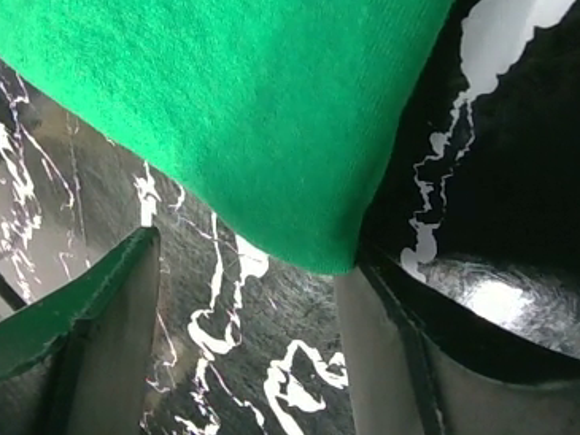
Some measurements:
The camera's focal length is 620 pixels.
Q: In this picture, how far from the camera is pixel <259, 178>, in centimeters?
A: Around 13 cm
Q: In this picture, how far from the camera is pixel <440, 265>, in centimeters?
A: Around 14 cm
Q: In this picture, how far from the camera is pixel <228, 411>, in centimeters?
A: Around 28 cm
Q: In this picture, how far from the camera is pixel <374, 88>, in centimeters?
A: Around 10 cm
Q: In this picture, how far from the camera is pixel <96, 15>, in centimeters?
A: Around 14 cm
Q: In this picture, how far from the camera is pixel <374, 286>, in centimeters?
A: Around 11 cm
